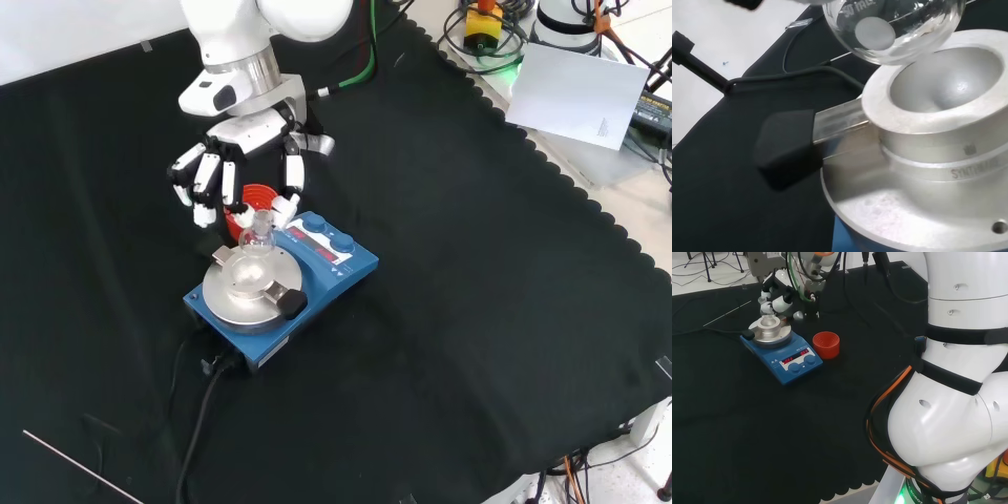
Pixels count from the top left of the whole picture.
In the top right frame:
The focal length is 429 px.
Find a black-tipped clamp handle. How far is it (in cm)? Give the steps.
Pixel: (788, 147)
Endpoints: (754, 158), (813, 142)
Size in pixels = sqrt((813 - 754)^2 + (158 - 142)^2) = 61 px
Physical size ≈ 2.8 cm
Depth = focal length * physical size / size in pixels = 429 * 2.8 / 61 = 19.7 cm
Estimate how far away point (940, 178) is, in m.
0.178
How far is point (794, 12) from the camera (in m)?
3.017
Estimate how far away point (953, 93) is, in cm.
20.2
